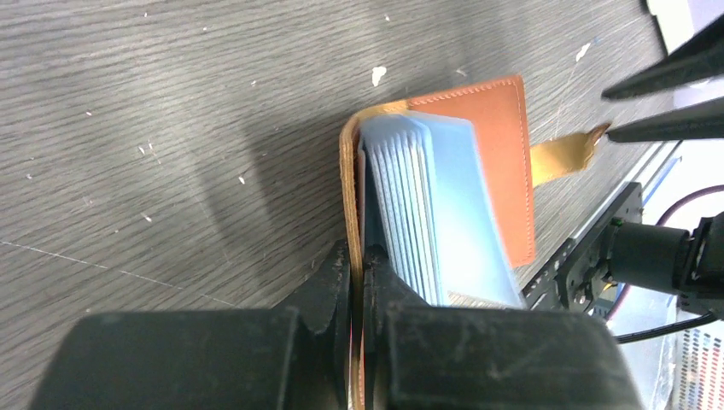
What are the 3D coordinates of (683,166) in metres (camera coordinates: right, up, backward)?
(0.501, 0.064, -0.568)

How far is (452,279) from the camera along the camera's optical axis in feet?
0.487

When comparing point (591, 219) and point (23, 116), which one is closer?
point (23, 116)

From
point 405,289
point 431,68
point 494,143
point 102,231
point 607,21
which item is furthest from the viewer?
point 607,21

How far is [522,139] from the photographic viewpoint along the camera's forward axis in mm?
179

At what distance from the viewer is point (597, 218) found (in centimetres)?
37.6

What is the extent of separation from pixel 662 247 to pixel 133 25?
41.8 cm

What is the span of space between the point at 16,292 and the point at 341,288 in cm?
9.3

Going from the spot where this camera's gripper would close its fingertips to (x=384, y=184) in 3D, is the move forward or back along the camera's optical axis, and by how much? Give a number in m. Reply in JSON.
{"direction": "back", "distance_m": 0.034}

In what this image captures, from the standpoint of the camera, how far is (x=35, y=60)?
100mm

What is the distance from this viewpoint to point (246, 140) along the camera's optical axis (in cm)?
13.9

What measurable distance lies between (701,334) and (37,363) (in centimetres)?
88.2

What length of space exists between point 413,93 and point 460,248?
89 millimetres

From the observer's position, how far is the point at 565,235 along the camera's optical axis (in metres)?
0.333

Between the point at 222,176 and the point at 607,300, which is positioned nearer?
the point at 222,176

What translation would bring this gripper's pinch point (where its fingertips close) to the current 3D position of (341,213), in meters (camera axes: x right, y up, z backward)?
(-0.007, 0.015, -0.022)

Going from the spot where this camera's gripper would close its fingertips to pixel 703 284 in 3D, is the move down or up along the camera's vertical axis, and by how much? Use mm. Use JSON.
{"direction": "down", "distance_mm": 46}

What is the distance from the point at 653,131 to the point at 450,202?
10.3cm

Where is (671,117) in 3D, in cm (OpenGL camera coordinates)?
(13.6, 3.9, -16.0)

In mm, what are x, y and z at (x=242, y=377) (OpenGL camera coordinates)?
(-10, -14, -30)

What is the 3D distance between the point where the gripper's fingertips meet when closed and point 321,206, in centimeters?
2.8

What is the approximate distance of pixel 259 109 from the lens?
142 mm

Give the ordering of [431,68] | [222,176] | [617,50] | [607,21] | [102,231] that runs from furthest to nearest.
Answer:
[617,50], [607,21], [431,68], [222,176], [102,231]

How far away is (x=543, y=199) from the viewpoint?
0.296m

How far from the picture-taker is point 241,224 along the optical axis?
0.466 feet

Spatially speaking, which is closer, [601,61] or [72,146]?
[72,146]

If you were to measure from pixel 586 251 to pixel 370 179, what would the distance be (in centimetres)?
30.9
